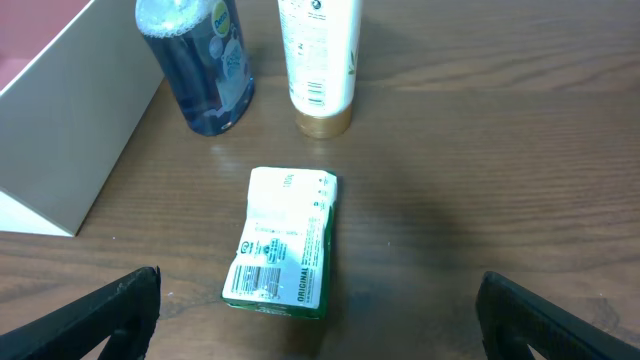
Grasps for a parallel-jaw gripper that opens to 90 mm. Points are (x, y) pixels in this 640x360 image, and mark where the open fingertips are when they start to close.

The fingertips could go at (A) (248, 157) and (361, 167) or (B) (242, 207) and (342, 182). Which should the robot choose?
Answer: B

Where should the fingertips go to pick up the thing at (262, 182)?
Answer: [[233, 239], [349, 249]]

